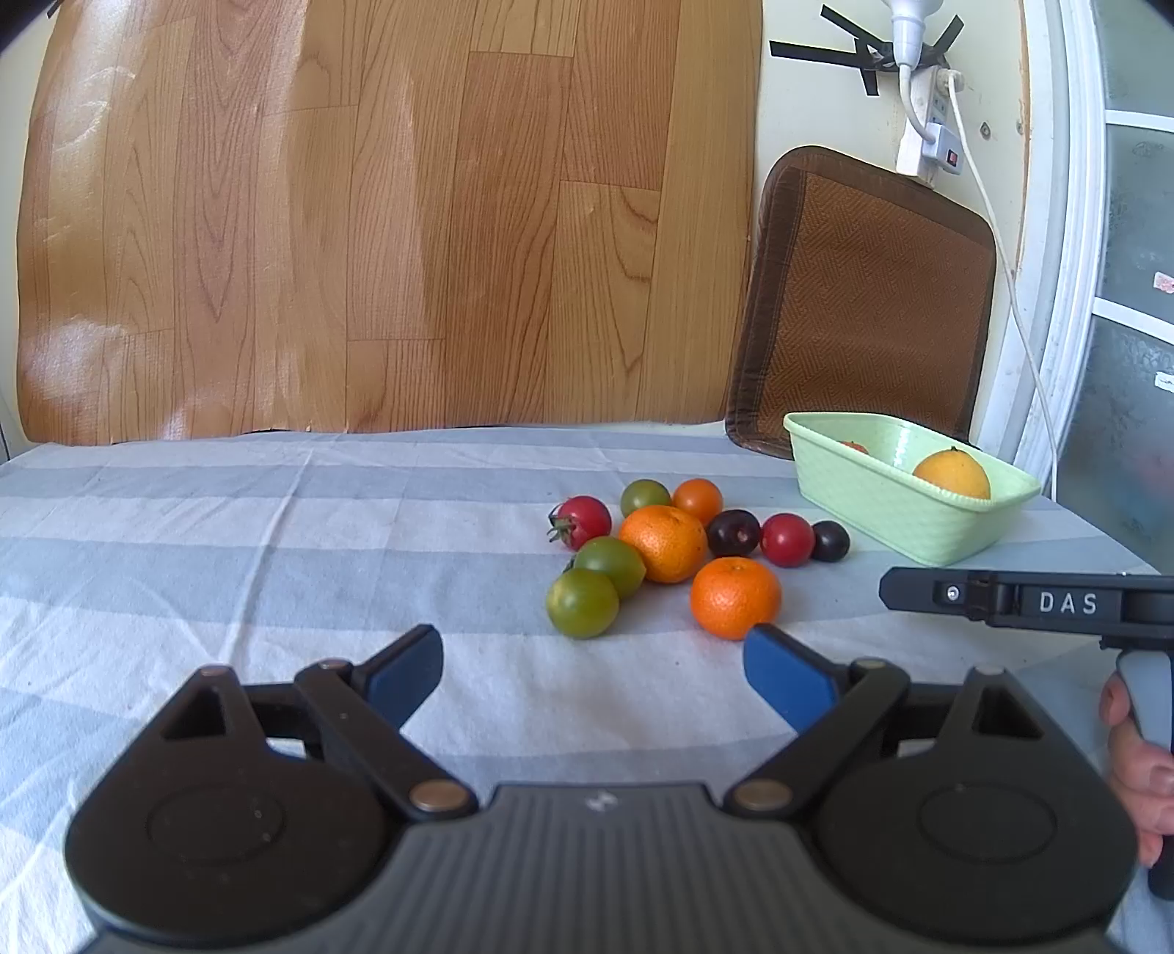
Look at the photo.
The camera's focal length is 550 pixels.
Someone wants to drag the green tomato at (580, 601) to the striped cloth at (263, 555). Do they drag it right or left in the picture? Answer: left
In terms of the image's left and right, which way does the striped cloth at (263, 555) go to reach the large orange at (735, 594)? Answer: right
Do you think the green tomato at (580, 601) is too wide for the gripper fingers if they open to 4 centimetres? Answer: no
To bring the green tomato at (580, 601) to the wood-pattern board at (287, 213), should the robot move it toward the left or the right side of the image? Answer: left
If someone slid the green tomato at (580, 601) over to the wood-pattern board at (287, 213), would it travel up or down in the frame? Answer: up
